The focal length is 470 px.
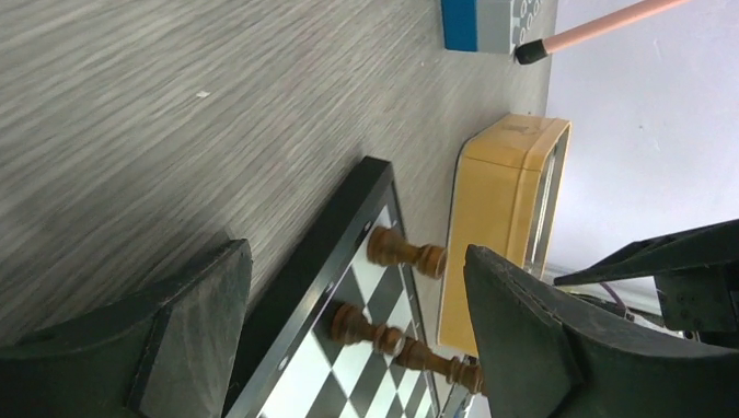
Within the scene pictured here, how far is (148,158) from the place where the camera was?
114 mm

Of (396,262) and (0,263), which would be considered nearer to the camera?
(0,263)

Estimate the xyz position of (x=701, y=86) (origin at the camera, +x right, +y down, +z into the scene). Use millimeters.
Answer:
(438, -161, 619)

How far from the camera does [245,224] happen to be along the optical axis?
152 mm

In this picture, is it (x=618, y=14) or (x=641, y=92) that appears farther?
(x=641, y=92)

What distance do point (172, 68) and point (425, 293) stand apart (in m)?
0.266

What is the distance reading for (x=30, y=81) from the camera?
86mm

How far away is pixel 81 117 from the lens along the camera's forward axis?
0.097 meters

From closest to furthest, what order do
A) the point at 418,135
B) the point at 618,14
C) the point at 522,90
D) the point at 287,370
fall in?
the point at 287,370
the point at 418,135
the point at 618,14
the point at 522,90

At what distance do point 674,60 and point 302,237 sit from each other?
2.083ft

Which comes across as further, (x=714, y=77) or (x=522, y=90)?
(x=714, y=77)

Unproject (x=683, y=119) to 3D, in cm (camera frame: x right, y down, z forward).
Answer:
(44.0, -12.5, 65.9)

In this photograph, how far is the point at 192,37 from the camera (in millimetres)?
116

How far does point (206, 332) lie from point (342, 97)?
0.109 meters

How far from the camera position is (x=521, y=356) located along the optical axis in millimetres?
98

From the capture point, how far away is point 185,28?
11.4 centimetres

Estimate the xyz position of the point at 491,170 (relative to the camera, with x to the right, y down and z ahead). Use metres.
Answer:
(0.086, -0.028, 0.336)

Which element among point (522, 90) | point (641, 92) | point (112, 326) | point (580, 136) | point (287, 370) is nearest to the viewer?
point (112, 326)

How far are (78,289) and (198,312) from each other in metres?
0.028

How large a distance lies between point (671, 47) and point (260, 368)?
66.9cm

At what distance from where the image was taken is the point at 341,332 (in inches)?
7.44

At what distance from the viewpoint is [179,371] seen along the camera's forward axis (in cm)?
9.4
